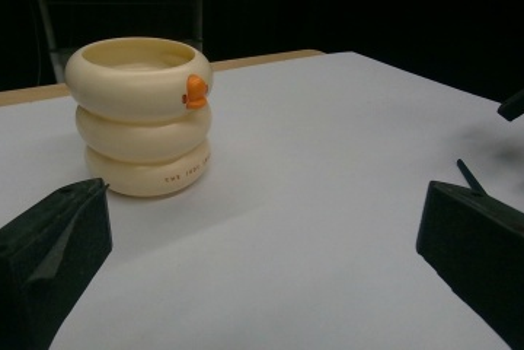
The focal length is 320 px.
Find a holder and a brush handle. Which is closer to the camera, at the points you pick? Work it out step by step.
Holder: at (141, 118), depth ≈ 20.6 cm
Brush handle: at (470, 175), depth ≈ 30.8 cm
Compare the depths: 20.6 < 30.8
Closer to the camera: holder
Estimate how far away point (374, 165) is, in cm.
31.4
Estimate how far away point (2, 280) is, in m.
0.05
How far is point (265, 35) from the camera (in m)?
1.53
